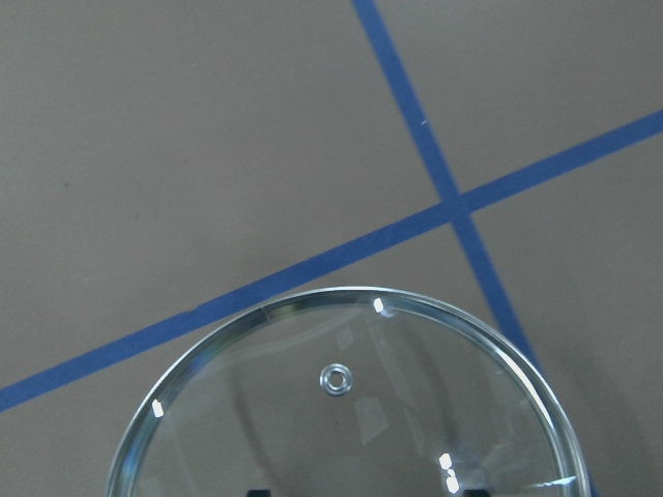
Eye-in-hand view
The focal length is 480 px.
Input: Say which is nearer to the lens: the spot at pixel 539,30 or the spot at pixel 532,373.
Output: It looks like the spot at pixel 532,373 is nearer.
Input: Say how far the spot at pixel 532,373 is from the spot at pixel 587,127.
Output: Roughly 12.6 cm in a straight line.
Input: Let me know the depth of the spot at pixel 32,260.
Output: I'd estimate 23.7 cm.
